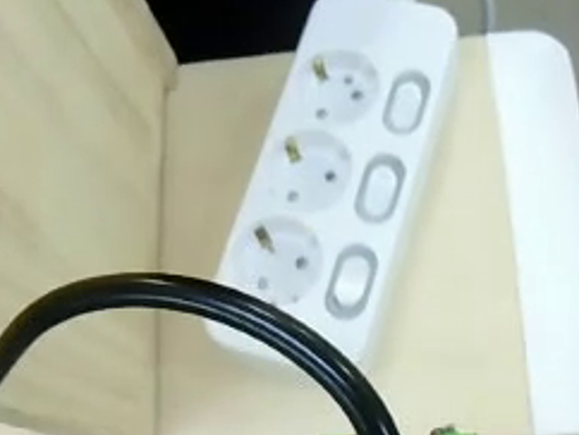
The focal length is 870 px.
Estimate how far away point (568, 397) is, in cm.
36.4
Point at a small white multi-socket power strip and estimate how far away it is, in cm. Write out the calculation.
Location: (333, 194)
Edges: (265, 140), (420, 192)
Apparent span = sqrt((420 - 265)**2 + (192 - 140)**2) = 163 px
Real span ~ 7.3 cm
Depth = focal length * real span / apparent span = 870 * 7.3 / 163 = 39.0 cm
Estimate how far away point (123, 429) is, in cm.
32.6
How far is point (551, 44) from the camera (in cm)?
41.4
